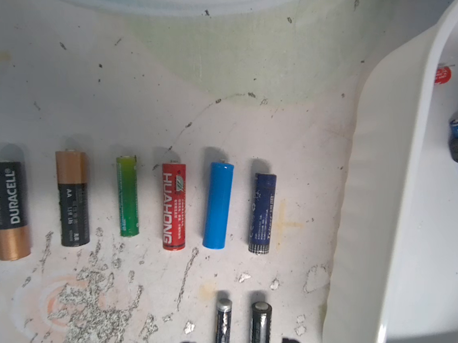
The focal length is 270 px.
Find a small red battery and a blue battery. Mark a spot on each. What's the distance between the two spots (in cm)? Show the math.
Small red battery: pixel (173, 171), depth: about 15.1 cm
Blue battery: pixel (221, 171), depth: about 15.8 cm
Difference across the image: about 2.7 cm
Depth difference = 15.8 - 15.1 = 0.7 cm
Straight-line distance = sqrt(difference across the image^2 + depth difference^2) = sqrt(2.7^2 + 0.7^2) = 2.8 cm
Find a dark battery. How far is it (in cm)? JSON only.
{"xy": [71, 160], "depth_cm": 14.2}
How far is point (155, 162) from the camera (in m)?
0.16
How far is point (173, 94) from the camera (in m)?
0.16
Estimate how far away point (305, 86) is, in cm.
17.3
